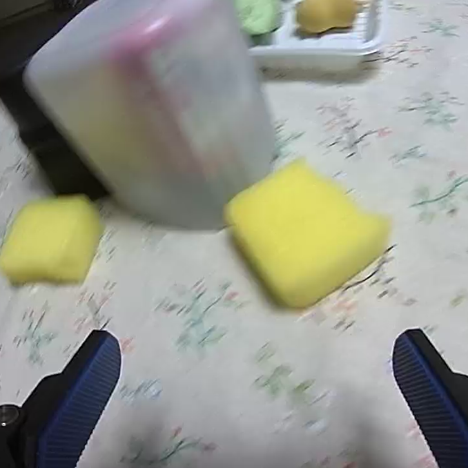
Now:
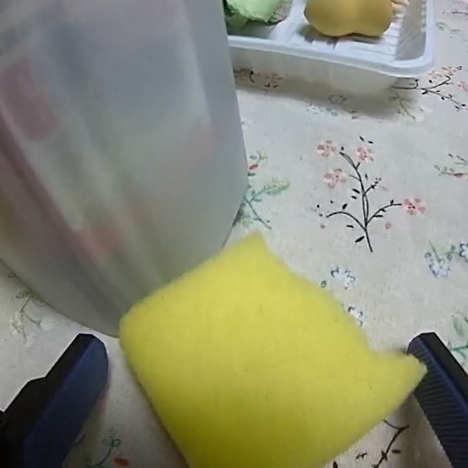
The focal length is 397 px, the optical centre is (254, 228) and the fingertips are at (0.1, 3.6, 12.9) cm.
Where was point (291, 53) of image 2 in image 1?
[290, 52]
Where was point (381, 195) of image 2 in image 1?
[361, 129]
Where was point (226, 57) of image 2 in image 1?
[253, 64]
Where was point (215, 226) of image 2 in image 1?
[262, 162]
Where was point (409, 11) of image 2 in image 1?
[371, 1]
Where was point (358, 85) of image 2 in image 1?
[339, 65]
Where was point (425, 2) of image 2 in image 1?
out of view
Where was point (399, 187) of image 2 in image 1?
[372, 123]
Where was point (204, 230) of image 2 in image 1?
[257, 164]
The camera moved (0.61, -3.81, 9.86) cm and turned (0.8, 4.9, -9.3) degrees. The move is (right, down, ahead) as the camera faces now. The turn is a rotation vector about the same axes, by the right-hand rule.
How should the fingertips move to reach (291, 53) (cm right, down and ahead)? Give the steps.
In image 1: (290, 52)
Lens distortion: too large to triangulate
Depth: about 17.7 cm
Right of the camera: about 1.7 cm
Down from the camera: about -8.5 cm
Offset = (right, down, depth) - fingertips = (1.7, -8.5, 17.7) - (0.1, 3.6, 12.9) = (1.6, -12.1, 4.8) cm
Between the fingers? no
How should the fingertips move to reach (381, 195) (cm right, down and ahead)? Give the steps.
In image 1: (361, 129)
Lens distortion: too large to triangulate
Depth: about 15.7 cm
Right of the camera: about 5.2 cm
Down from the camera: about -1.4 cm
Offset = (right, down, depth) - fingertips = (5.2, -1.4, 15.7) - (0.1, 3.6, 12.9) = (5.1, -5.0, 2.8) cm
Between the fingers? no
